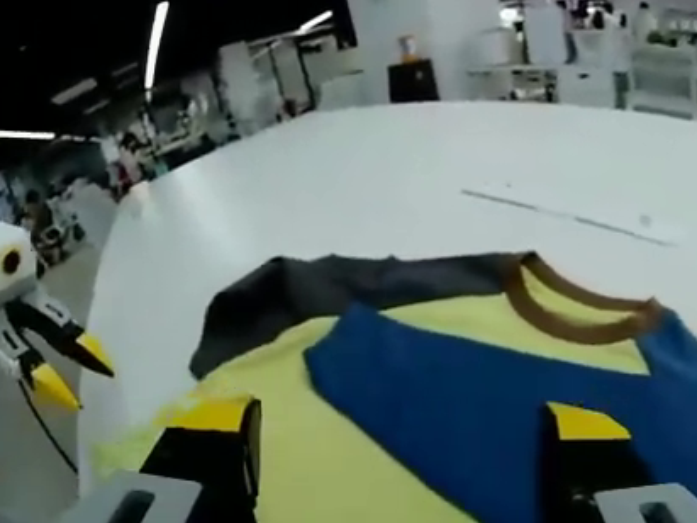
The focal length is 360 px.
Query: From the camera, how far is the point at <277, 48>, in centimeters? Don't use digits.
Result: Four hundred fifty-eight centimetres.
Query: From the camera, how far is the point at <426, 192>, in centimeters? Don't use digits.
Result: Fifty centimetres.
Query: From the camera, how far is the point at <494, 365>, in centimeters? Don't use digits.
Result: Twenty-two centimetres.
